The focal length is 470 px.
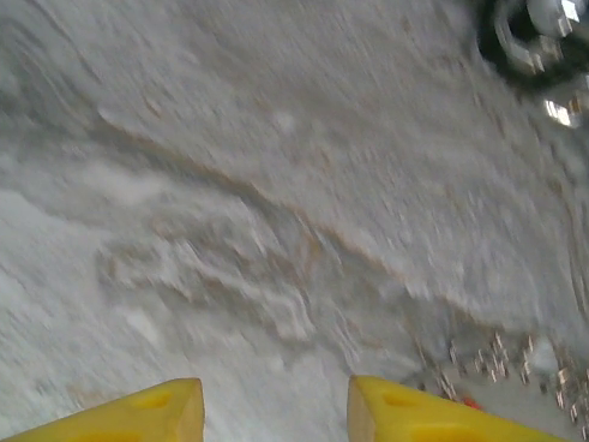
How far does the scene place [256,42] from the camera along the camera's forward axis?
0.230 m

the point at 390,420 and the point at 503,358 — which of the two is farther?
the point at 503,358

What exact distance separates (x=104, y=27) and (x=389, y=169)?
0.153 metres

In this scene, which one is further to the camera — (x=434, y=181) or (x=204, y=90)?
(x=434, y=181)

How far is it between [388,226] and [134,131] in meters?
0.130

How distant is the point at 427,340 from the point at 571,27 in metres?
0.150

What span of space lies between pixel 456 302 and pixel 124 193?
0.170 metres

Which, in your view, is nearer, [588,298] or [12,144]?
[12,144]

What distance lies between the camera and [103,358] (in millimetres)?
201

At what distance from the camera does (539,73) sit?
0.752 ft

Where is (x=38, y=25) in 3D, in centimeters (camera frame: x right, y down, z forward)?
(-11.7, -8.9, 20.8)

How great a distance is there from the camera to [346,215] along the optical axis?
232 mm

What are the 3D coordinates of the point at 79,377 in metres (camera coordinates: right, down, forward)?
(-0.094, 0.068, 0.198)

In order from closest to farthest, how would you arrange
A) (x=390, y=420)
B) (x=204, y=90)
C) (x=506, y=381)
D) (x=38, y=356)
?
(x=390, y=420) < (x=38, y=356) < (x=204, y=90) < (x=506, y=381)

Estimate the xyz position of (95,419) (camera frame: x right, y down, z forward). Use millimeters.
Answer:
(-31, 31, 71)

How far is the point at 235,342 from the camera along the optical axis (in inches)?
8.45

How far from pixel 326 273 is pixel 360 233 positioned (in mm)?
26

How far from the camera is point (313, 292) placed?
0.225 m

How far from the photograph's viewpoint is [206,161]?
0.220 meters

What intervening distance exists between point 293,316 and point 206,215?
0.204ft

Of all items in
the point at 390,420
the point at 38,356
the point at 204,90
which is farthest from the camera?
the point at 204,90

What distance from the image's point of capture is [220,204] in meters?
0.219

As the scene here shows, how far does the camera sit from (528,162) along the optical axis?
0.258 metres
